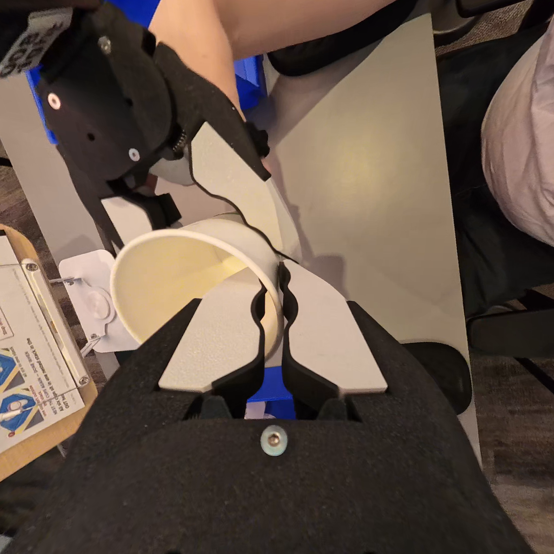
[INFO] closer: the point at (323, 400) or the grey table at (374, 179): point at (323, 400)
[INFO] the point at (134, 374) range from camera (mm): 66
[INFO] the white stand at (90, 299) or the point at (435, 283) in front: point at (435, 283)
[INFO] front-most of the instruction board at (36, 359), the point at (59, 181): instruction board at (36, 359)
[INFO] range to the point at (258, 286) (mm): 104
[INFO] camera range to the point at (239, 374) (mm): 67
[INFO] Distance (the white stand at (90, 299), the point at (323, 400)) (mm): 606
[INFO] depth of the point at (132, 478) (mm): 43
